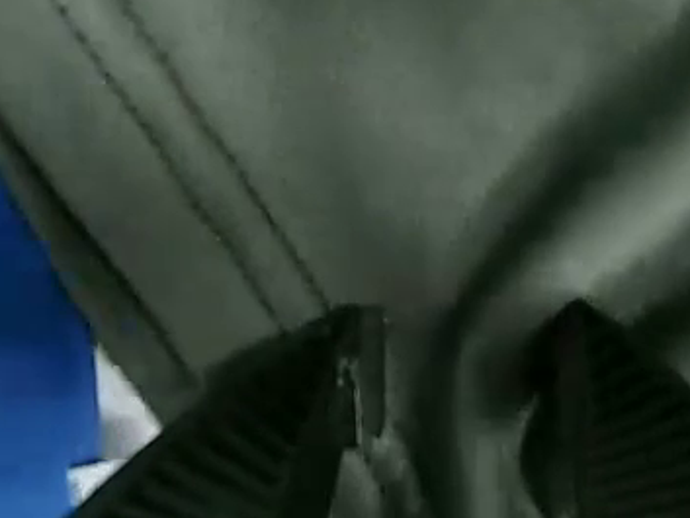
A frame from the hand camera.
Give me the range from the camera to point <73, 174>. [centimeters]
Approximately 11.7 cm
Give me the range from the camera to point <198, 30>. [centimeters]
Approximately 11.4 cm
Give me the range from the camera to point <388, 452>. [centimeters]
Approximately 14.1 cm
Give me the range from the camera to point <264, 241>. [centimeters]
Approximately 12.6 cm
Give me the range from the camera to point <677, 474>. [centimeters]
Approximately 9.1 cm
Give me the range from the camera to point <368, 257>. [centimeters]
Approximately 12.7 cm
